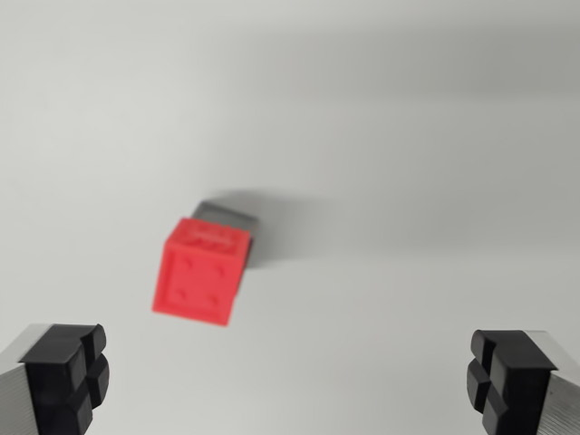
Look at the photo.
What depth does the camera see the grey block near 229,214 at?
Approximately 40.6 cm.
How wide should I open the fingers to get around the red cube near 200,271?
Approximately 5.5 cm.
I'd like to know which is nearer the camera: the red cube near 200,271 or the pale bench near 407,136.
The red cube.
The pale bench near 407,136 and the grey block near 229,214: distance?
Approximately 16.8 cm.
